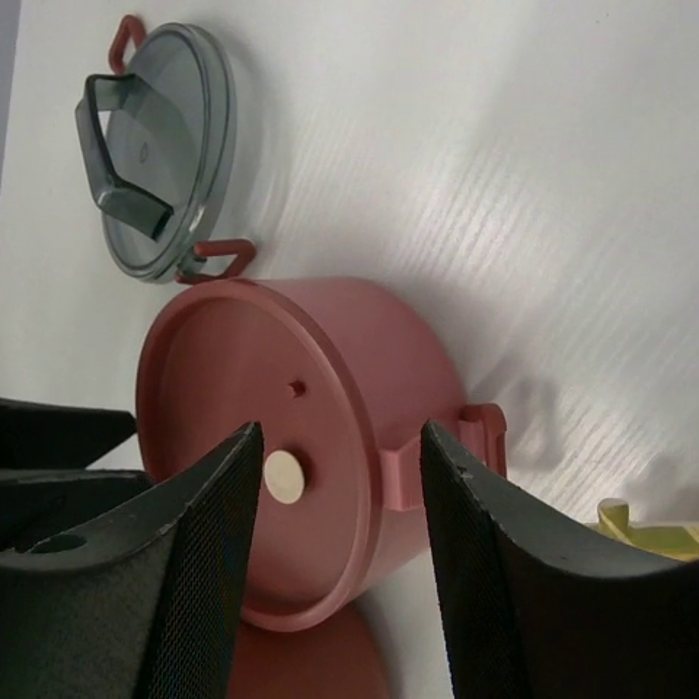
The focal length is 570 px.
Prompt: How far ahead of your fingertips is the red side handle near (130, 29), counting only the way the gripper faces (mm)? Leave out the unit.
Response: 305

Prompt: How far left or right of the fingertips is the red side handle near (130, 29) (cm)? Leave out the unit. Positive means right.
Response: -13.5

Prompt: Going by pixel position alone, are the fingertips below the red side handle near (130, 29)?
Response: yes

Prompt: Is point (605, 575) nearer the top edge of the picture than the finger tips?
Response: no

